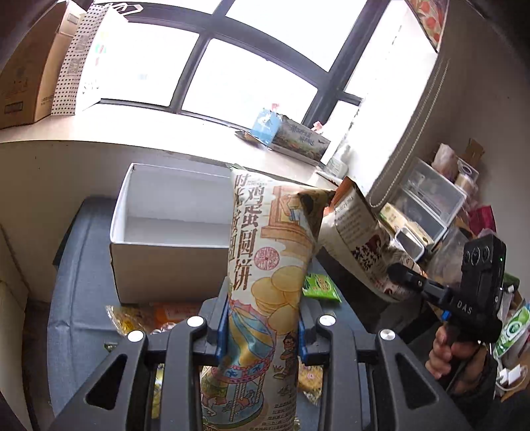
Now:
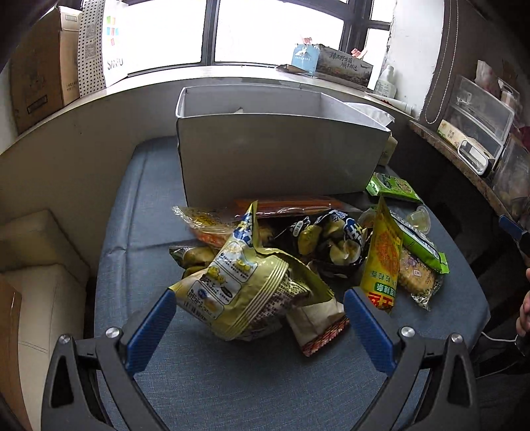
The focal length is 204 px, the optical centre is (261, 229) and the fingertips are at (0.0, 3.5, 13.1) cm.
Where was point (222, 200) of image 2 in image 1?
[152, 301]
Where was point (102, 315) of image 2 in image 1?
[55, 377]
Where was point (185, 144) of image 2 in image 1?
[117, 262]
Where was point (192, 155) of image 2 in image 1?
[124, 270]
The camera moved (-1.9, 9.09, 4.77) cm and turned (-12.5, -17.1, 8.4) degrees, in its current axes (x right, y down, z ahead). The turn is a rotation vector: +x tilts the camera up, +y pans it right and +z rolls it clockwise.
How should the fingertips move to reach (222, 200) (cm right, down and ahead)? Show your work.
Match in image 1: (152, 301)
Lens distortion: too large to triangulate
Estimated depth ≈ 24.3 cm
Right of the camera ≈ -4.7 cm
Down from the camera ≈ -3.6 cm
Offset = (right, down, depth) - fingertips = (-4.7, -3.6, 24.3) - (0.0, 3.5, 13.1) = (-4.7, -7.1, 11.2) cm
Between the fingers? no
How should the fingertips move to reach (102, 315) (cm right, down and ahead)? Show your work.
Match in image 1: (55, 377)
Lens distortion: too large to triangulate
Estimated depth ≈ 14.0 cm
Right of the camera ≈ -15.4 cm
Down from the camera ≈ 8.3 cm
Offset = (right, down, depth) - fingertips = (-15.4, 8.3, 14.0) - (0.0, 3.5, 13.1) = (-15.4, 4.8, 0.9) cm
Between the fingers? no
